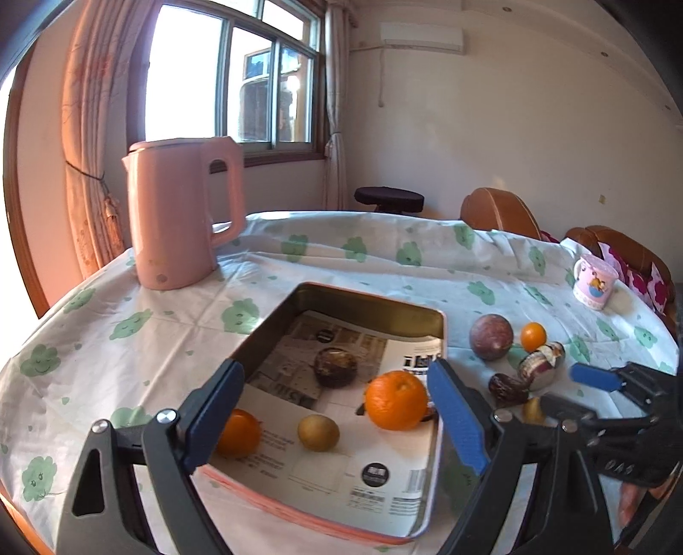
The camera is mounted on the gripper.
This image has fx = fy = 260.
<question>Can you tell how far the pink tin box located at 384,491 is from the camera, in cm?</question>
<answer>approx. 12.9 centimetres</answer>
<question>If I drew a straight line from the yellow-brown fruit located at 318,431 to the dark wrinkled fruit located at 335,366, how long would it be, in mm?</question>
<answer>approx. 63 millimetres</answer>
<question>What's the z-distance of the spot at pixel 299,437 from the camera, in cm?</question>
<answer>approx. 15.3 centimetres</answer>
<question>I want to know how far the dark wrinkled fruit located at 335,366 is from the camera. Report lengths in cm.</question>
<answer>approx. 20.2 centimetres</answer>
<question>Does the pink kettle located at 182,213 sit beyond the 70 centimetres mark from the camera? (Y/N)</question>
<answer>N</answer>
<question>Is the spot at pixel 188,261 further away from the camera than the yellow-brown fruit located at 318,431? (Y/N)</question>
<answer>Y</answer>
